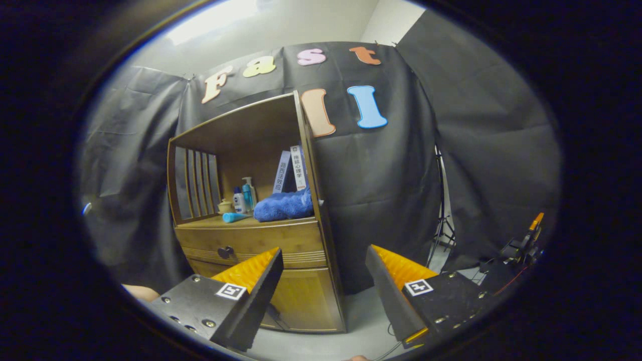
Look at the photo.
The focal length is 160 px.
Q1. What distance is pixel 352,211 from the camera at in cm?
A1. around 75.8 cm

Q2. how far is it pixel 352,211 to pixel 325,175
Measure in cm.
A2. around 23.3 cm

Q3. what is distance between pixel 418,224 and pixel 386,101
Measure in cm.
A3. around 82.1 cm

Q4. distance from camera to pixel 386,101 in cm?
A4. around 75.7 cm

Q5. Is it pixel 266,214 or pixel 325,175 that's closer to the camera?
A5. pixel 266,214

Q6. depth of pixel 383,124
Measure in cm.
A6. around 75.8 cm

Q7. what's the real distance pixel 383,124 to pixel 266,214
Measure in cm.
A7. around 74.0 cm

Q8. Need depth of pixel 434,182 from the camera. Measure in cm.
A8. around 78.9 cm

